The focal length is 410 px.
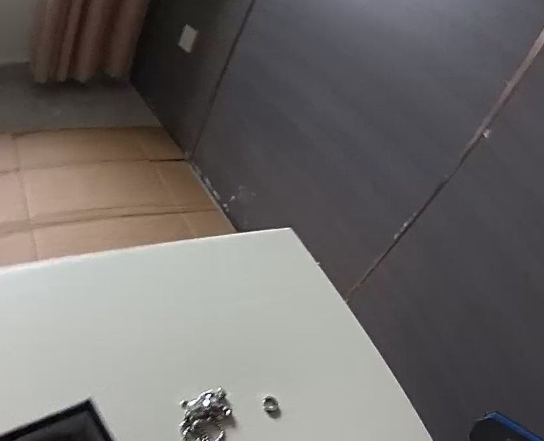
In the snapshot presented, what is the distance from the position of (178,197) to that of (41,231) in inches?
16.80

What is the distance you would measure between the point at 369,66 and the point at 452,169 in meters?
0.280

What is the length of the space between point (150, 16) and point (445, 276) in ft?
4.993

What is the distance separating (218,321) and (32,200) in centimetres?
86.6

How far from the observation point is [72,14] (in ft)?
4.131

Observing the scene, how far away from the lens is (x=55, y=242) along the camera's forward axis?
0.885m

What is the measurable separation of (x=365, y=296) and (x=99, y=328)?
651 millimetres

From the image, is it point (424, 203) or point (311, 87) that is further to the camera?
point (311, 87)

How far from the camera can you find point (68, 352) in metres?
0.263

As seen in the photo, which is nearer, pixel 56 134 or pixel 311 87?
pixel 311 87

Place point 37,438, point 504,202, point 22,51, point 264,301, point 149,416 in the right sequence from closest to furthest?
1. point 37,438
2. point 149,416
3. point 264,301
4. point 504,202
5. point 22,51

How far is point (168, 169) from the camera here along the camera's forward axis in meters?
1.297

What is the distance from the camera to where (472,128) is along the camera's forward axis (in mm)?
646

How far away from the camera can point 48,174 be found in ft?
3.490

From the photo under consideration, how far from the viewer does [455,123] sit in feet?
2.195

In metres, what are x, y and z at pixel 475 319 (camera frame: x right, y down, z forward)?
(0.367, 0.151, 0.646)

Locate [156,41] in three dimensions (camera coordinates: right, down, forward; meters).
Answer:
(-0.429, -0.759, 1.513)

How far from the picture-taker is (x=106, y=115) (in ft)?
4.702

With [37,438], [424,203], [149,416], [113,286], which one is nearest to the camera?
[37,438]

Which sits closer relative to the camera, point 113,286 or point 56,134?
point 113,286

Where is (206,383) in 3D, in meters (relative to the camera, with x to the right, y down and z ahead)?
(-0.050, 0.126, 0.295)

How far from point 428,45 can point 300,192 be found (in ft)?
1.525

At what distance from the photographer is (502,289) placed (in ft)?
2.003
